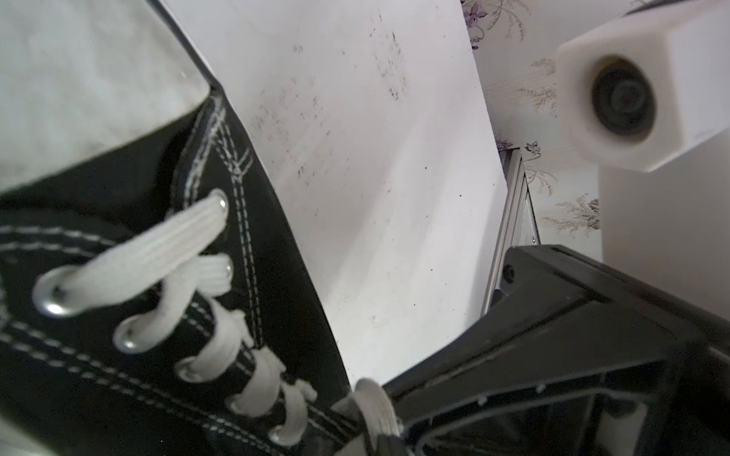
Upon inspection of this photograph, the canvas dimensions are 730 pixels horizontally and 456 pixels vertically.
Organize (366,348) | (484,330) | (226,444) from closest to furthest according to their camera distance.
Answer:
(226,444) < (484,330) < (366,348)

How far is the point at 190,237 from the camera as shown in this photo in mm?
80

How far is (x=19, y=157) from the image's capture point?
5.9 centimetres

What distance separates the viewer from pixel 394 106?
0.245 meters

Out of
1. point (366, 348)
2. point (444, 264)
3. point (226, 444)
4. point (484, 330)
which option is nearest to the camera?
point (226, 444)

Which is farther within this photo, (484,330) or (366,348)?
(366,348)

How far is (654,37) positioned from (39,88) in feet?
0.388

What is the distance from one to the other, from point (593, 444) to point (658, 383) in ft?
0.097

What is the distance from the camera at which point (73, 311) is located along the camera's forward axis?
2.63 inches

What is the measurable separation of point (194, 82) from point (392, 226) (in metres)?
0.160

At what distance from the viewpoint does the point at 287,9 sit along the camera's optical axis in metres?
0.167

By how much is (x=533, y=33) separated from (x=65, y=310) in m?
0.509

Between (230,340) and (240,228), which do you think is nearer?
(230,340)

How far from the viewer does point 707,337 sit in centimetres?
10.2

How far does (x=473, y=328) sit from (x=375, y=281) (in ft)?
0.333

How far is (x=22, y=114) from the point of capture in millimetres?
60

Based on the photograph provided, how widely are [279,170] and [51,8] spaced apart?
0.317ft

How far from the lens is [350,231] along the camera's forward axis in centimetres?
20.0

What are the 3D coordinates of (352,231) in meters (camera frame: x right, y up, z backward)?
(-0.007, -0.002, -0.201)

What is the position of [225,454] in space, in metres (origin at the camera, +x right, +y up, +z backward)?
(-0.038, -0.057, -0.098)

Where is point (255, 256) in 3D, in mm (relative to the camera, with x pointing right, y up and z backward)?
(-34, -8, -115)

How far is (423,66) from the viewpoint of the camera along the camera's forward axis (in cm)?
28.3

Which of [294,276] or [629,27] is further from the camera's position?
[294,276]
